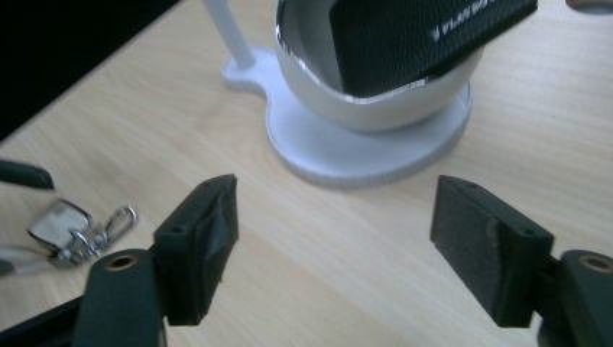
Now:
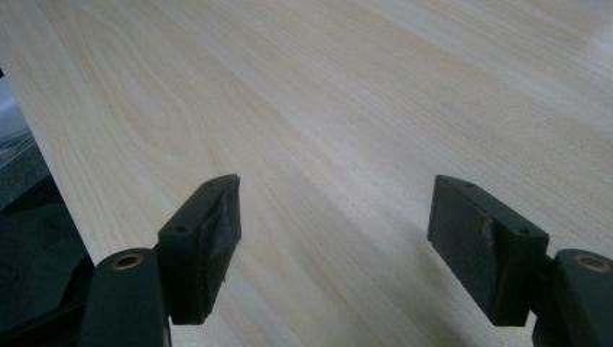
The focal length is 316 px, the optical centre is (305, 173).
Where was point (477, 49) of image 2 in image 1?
[331, 265]
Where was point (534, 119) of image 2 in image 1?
[369, 332]
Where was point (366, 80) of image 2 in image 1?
[252, 304]
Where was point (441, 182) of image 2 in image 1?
on the gripper
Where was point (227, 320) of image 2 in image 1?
out of view
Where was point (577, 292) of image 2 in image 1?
on the gripper
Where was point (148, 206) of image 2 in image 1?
out of view
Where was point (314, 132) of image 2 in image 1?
out of view
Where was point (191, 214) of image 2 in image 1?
on the gripper
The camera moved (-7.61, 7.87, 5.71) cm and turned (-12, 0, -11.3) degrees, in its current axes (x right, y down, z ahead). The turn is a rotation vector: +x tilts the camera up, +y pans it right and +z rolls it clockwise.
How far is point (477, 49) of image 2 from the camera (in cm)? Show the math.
In image 1: (331, 265)
Lens distortion: small
With the camera's turn undone = (331, 265) rotated by (12, 0, 11.3) degrees = (319, 200)
Shift in x = 319 - 477 = -158 px
Pixels from centre = 319 - 305 = 14 px
Depth = (focal length * move right - pixels from centre * move ahead) / shift = (316 * (-7.61) - 14 * 5.71) / (-158) = (-2404.76 - 79.94) / (-158) = -2484.7 / (-158) = 15.7 cm
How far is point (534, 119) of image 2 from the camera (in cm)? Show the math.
In image 1: (369, 332)
Lens distortion: small
With the camera's turn undone = (369, 332) rotated by (12, 0, 11.3) degrees = (340, 265)
Shift in x = 340 - 534 = -194 px
Pixels from centre = 340 - 305 = 35 px
Depth = (focal length * move right - pixels from centre * move ahead) / shift = (316 * (-7.61) - 35 * 5.71) / (-194) = (-2404.76 - 199.85) / (-194) = -2604.61 / (-194) = 13.4 cm
